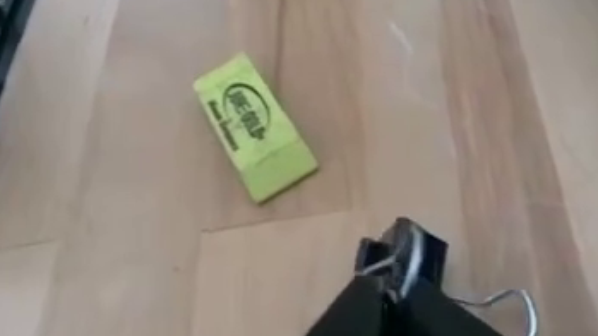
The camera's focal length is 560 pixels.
<question>Range to the spot at (295, 328)?</question>
<answer>13.1 cm.</answer>
<question>hey which is further back, the spot at (93, 184) or the spot at (583, 117)</question>
<answer>The spot at (93, 184).</answer>
<question>nearer the camera? the spot at (468, 115) or the spot at (173, 69)</question>
<answer>The spot at (468, 115).</answer>
<question>What is the distance between the camera and the spot at (436, 79)?</question>
<answer>15.6 cm.</answer>
<question>Could you estimate how far the spot at (554, 24) is from the camera?</question>
<answer>15.4 cm.</answer>
<question>Give an estimate of the distance between the spot at (554, 24) and the spot at (468, 115).</question>
<answer>3.8 cm.</answer>
